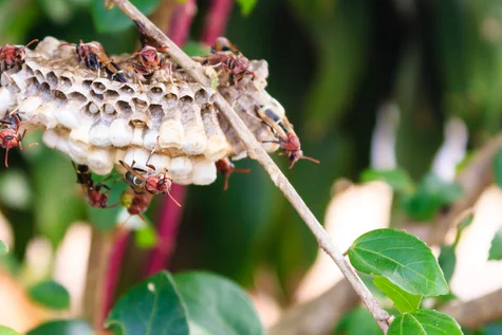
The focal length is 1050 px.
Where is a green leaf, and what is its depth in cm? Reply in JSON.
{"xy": [398, 261], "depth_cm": 26.4}
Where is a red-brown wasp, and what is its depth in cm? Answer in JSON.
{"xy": [97, 59], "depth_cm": 28.5}
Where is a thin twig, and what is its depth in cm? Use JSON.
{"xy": [247, 144], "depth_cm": 26.6}
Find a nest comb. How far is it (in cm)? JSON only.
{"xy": [129, 113], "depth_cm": 27.7}
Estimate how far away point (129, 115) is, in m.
0.276
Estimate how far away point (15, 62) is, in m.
0.285
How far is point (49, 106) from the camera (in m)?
0.277
